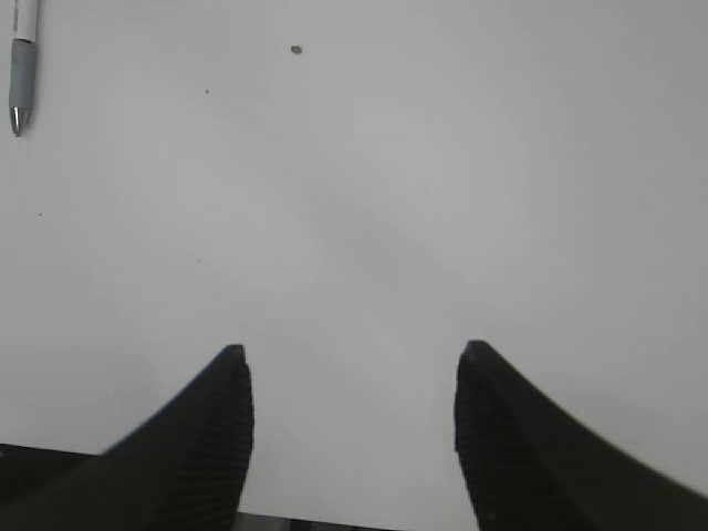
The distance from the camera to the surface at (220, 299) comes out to 33 cm.
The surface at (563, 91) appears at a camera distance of 34 cm.
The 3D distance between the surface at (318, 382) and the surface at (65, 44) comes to 25 cm.
